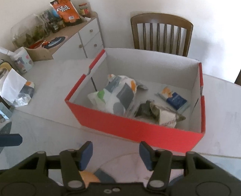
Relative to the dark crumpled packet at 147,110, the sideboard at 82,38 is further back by 50 centimeters.
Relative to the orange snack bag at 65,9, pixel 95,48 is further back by 28 centimeters.
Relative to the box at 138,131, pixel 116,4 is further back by 58 centimeters.
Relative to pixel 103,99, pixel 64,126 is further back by 9 centimeters.
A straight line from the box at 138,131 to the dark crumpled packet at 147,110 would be 9 centimeters long.
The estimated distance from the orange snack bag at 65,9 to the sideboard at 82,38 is 25 centimeters.
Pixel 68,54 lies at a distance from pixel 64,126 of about 52 centimeters.
